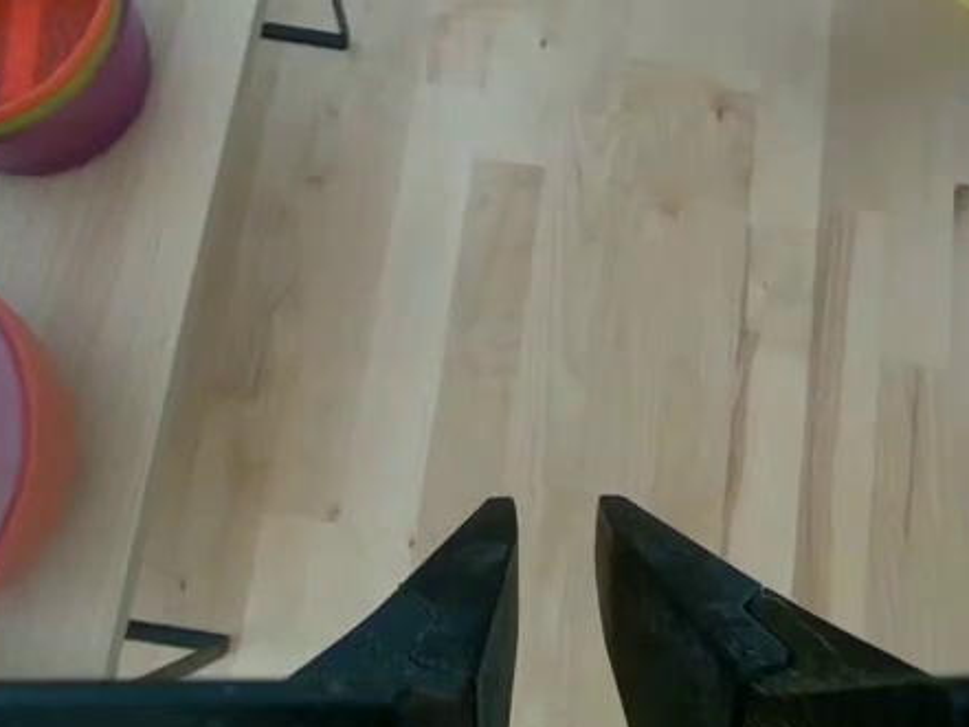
The left-right offset of the pink bowl @ (1, 446) with respect to the end effector is 159 millimeters to the left.
Looking down the gripper's axis, the fingertips are behind the pink bowl @ (1, 446) by 94 millimeters.
